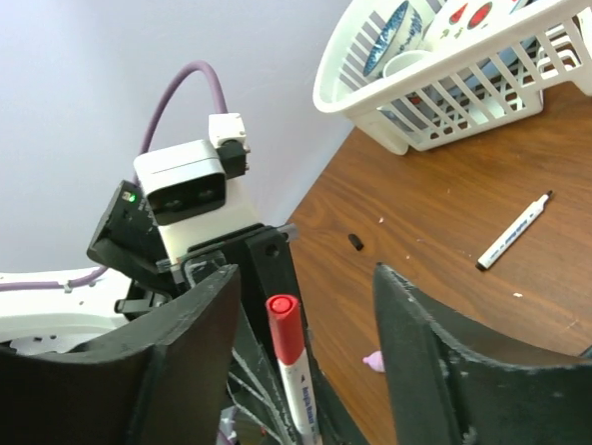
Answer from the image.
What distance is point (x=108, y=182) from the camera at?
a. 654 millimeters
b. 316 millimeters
a
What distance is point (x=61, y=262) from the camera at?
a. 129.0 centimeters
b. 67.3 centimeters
b
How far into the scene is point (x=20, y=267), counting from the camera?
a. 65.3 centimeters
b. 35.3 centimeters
a
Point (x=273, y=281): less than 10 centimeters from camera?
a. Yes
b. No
b
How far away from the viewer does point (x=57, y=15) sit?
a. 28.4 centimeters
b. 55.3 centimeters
b
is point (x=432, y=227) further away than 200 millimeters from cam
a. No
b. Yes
b
